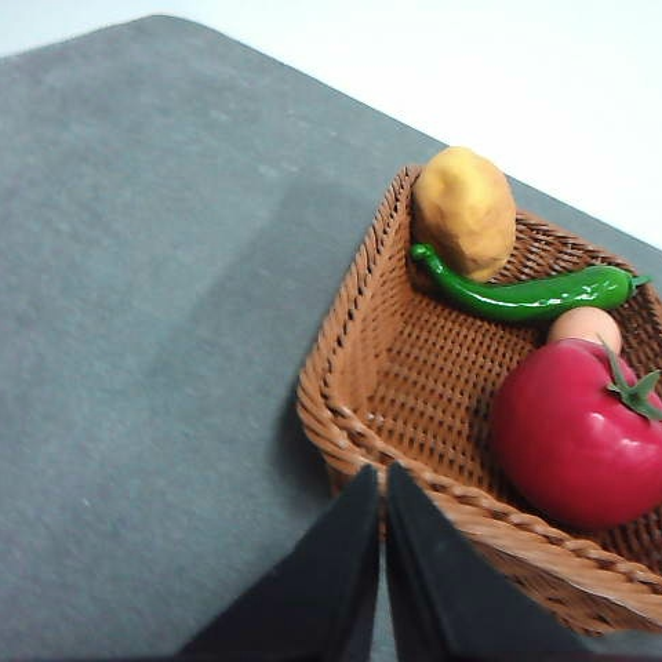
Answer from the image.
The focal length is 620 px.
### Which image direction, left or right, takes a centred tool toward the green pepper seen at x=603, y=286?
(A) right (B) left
A

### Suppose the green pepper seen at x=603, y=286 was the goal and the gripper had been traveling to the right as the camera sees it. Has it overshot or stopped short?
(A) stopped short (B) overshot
A

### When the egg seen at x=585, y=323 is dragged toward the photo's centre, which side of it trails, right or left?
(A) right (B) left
A

